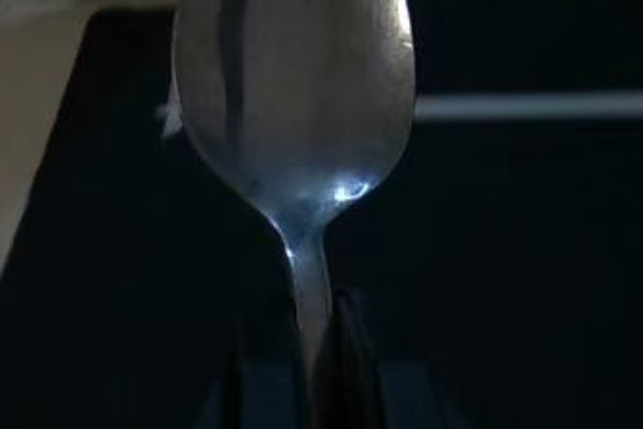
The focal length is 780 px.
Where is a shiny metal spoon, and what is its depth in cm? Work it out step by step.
Position in the image: (293, 52)
Opposite edges: (196, 145), (413, 109)
Size in pixels = √((413 - 196)² + (145 - 109)²) = 220 px
Real size ≈ 3.6 cm
Depth = focal length · real size / size in pixels = 780 · 3.6 / 220 = 12.8 cm
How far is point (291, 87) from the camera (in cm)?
12.0
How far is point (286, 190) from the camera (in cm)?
12.0
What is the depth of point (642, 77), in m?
1.06
